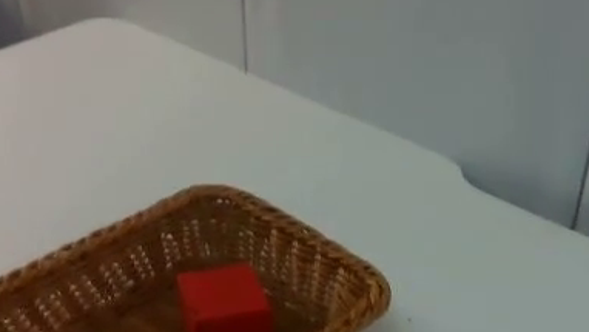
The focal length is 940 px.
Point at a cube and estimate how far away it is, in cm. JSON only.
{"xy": [228, 314], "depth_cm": 58.7}
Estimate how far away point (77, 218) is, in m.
0.766
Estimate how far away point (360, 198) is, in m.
0.828
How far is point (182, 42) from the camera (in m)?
1.040
